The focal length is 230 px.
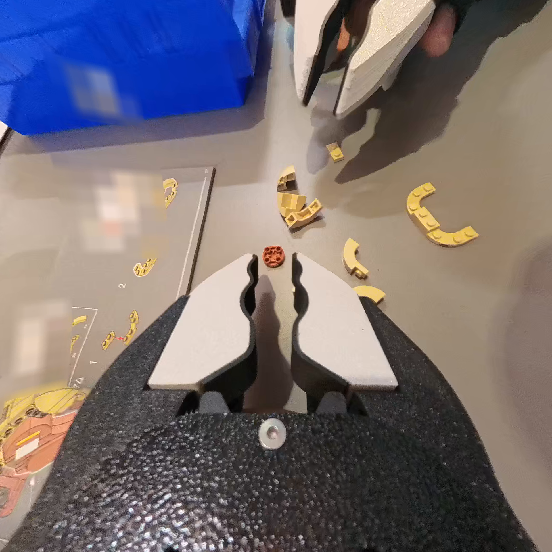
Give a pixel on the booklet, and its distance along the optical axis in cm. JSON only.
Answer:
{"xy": [179, 224], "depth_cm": 18.6}

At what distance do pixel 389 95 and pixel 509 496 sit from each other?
10.54 inches

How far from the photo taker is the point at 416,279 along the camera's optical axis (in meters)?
0.144

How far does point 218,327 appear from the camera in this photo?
7.9 cm

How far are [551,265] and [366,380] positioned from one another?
15.5cm

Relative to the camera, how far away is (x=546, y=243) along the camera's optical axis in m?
0.138

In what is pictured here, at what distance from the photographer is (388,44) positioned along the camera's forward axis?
113mm

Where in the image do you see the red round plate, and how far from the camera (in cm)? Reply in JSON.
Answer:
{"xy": [273, 255], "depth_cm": 16.4}

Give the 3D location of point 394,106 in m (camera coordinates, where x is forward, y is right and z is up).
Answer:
(0.189, 0.097, 0.138)

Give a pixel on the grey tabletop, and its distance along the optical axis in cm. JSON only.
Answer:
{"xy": [423, 313], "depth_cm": 13.7}

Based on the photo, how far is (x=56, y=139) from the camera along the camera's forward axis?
0.835 feet

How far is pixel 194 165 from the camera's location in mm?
207

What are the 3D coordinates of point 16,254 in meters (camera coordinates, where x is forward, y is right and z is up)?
(0.209, -0.235, 0.020)

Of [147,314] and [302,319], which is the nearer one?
[302,319]

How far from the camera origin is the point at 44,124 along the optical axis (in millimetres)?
249

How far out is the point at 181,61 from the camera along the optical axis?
0.182 metres

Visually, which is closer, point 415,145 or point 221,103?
point 415,145

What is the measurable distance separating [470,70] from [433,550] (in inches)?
11.40

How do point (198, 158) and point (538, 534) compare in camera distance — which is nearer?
point (538, 534)

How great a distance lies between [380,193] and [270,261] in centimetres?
9.3
